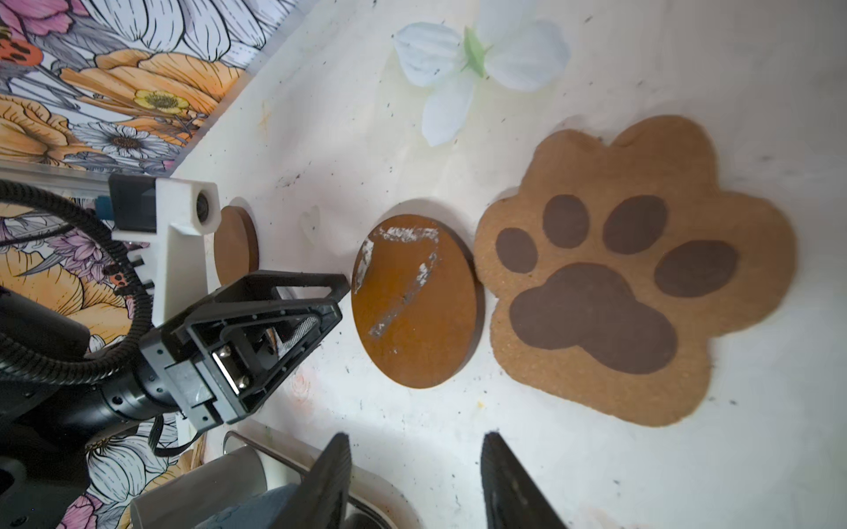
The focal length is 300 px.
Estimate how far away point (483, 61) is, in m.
0.168
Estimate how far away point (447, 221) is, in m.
0.189
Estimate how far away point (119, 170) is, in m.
0.613
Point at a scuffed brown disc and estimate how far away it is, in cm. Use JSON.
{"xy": [419, 311], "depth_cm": 19.3}
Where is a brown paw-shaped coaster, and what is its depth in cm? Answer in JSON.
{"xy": [631, 261], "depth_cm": 12.6}
